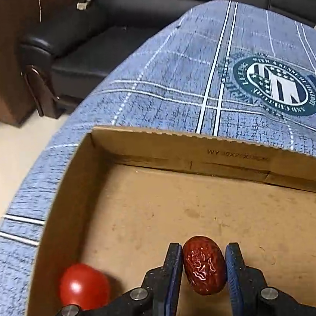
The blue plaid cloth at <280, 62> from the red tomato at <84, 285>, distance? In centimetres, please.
Approx. 35.0 cm
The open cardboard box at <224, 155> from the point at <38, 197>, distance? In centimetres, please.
Approx. 14.1 cm
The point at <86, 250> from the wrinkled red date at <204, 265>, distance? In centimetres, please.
Approx. 7.8 cm
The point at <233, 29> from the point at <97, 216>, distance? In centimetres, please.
Approx. 36.1 cm
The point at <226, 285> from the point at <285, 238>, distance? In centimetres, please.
Approx. 5.7 cm
